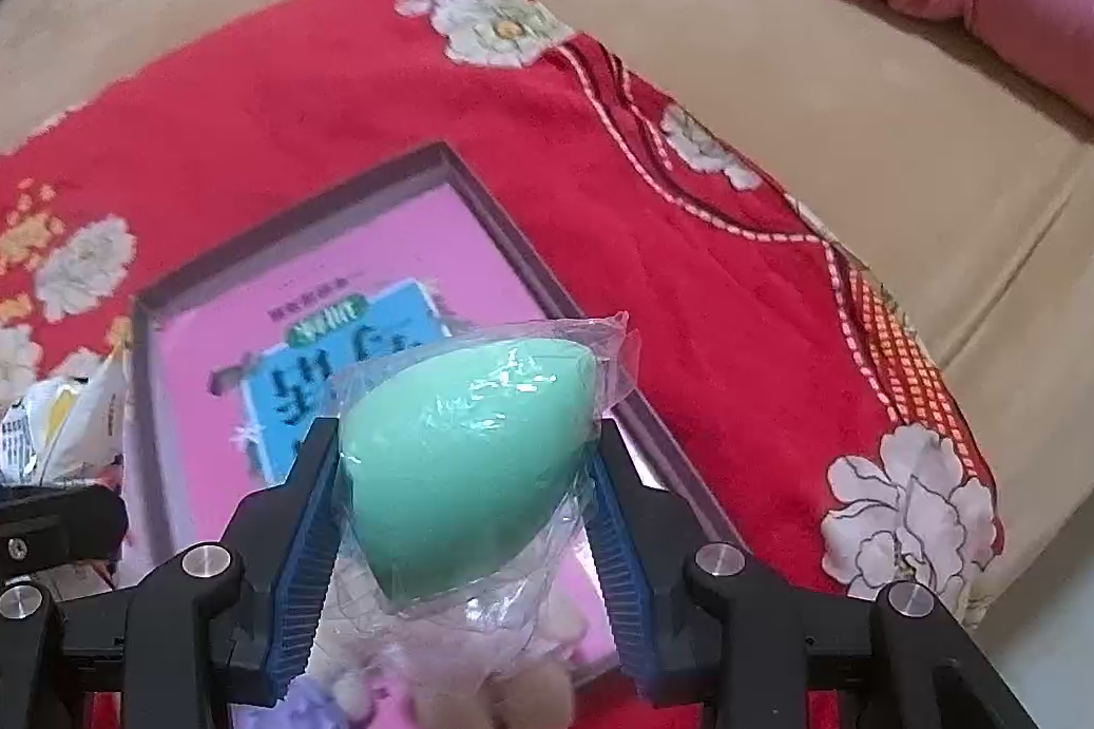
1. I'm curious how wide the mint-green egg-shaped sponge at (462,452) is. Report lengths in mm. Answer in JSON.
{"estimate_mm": 41}
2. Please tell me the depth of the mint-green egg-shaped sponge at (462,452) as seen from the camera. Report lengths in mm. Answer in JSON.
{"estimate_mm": 99}
